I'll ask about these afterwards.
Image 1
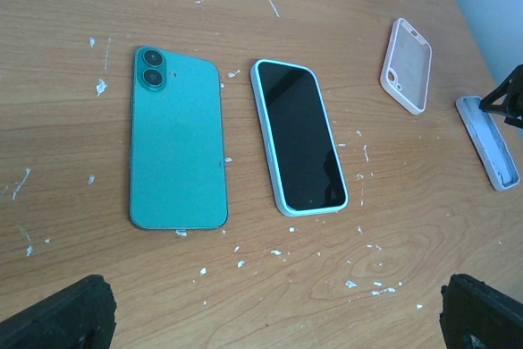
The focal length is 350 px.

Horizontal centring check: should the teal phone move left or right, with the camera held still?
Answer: right
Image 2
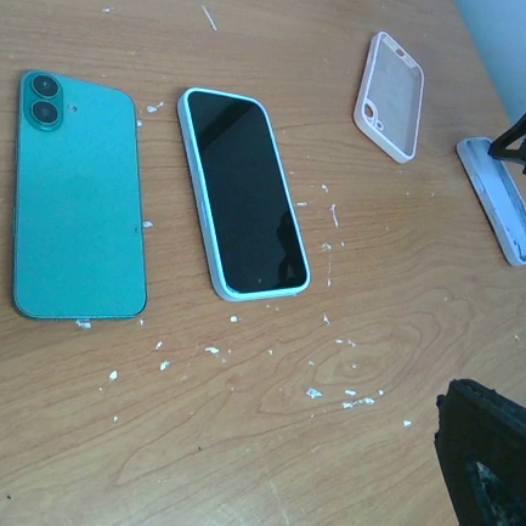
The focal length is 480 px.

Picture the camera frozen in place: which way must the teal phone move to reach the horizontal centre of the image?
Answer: right
